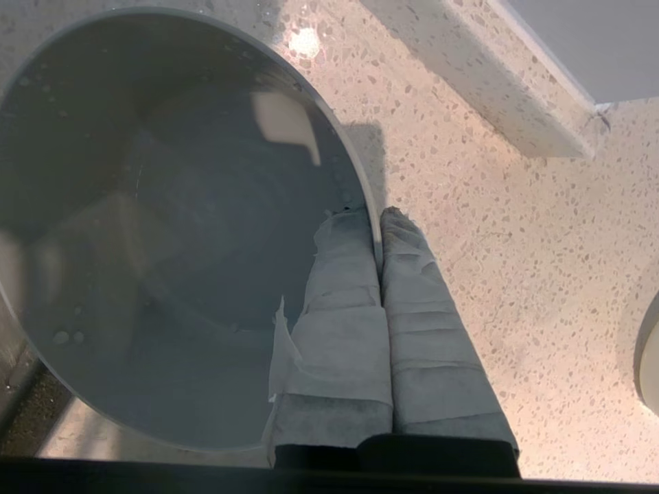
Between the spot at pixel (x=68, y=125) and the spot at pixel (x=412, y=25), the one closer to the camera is the spot at pixel (x=68, y=125).
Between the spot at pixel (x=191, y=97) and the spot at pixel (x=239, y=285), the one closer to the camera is the spot at pixel (x=191, y=97).
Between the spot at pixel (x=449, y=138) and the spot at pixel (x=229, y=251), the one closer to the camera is the spot at pixel (x=229, y=251).
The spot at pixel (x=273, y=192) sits 0.16 m from the camera.
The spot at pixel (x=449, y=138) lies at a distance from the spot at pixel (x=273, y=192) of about 0.10 m.
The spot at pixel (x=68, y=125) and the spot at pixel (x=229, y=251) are 0.07 m apart.
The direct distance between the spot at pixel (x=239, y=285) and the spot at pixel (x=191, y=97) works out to 0.07 m.
